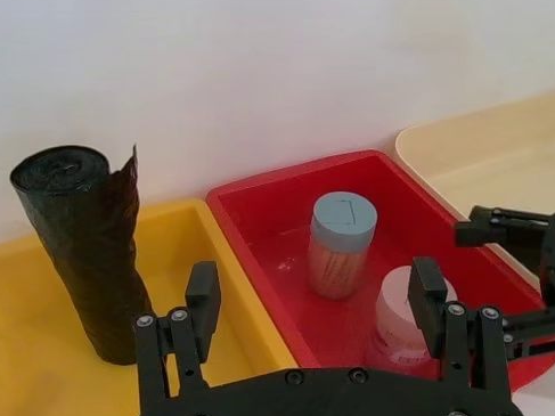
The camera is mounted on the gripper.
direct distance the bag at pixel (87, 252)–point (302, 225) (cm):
23
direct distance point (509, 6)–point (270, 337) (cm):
39
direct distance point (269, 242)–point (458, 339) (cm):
31
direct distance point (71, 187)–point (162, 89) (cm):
13
